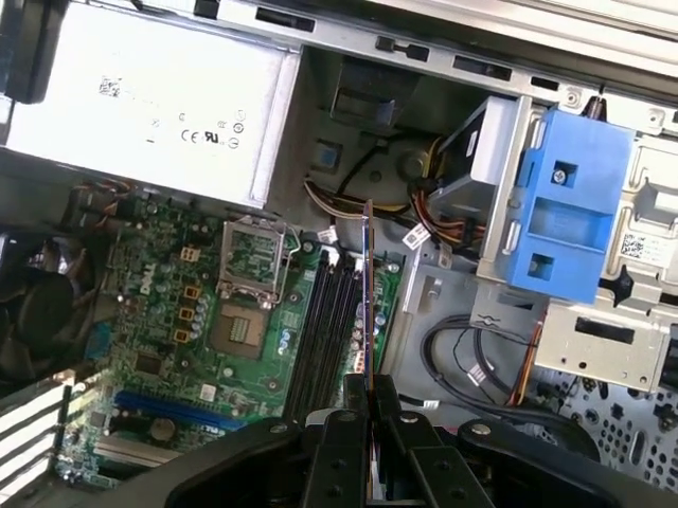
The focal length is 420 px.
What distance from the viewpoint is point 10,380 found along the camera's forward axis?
0.756 feet

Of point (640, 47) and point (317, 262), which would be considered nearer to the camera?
point (640, 47)

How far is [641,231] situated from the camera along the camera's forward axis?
0.20 meters

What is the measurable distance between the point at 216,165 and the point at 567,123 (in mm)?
163

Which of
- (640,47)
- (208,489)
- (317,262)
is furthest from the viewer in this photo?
(317,262)

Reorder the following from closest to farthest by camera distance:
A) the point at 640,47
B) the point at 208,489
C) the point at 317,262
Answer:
the point at 208,489 < the point at 640,47 < the point at 317,262

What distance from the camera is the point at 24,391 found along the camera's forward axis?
0.29 m

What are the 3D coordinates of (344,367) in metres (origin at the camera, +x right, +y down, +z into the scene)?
(0.004, 0.090, 0.343)

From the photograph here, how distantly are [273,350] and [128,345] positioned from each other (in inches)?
4.79

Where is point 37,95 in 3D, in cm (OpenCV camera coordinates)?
(-14.5, -7.8, 19.8)

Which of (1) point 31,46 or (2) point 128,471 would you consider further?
(2) point 128,471

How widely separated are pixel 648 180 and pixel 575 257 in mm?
55

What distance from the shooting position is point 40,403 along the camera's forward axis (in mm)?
316

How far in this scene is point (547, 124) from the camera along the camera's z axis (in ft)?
0.62

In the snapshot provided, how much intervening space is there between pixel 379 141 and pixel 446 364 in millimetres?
198

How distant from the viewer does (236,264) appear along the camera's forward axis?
34.4 cm

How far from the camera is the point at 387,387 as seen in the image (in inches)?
5.76

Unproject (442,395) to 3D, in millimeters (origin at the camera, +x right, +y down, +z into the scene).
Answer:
(89, 118, 360)

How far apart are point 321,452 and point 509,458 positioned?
4.3cm

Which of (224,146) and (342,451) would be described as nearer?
(342,451)

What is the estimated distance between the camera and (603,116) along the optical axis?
7.45 inches

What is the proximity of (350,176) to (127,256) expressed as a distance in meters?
0.20

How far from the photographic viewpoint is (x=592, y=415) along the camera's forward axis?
0.974ft
